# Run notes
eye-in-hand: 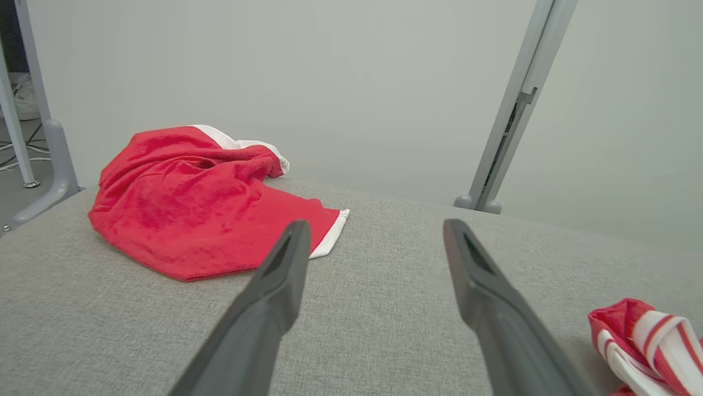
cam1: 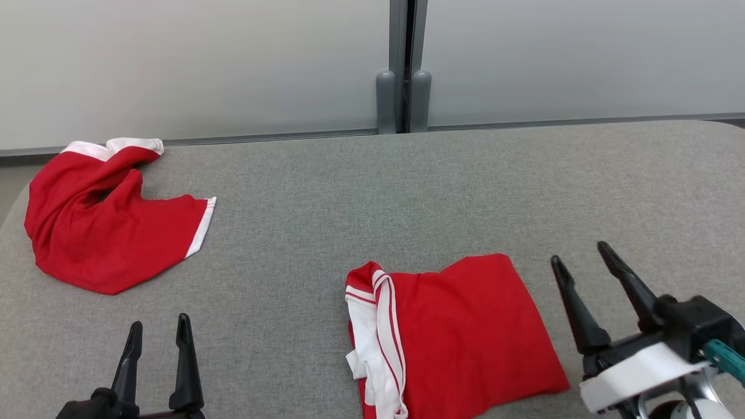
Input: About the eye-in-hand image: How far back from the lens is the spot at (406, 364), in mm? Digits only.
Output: 212
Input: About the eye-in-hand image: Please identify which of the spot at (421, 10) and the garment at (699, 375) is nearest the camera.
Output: garment at (699, 375)
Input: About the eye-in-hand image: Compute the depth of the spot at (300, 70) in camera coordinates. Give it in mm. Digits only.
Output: 711
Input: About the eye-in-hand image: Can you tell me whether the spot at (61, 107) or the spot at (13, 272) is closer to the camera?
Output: spot at (13, 272)
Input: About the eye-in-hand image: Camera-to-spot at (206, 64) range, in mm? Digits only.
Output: 728
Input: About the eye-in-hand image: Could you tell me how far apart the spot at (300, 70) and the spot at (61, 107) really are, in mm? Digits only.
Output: 576
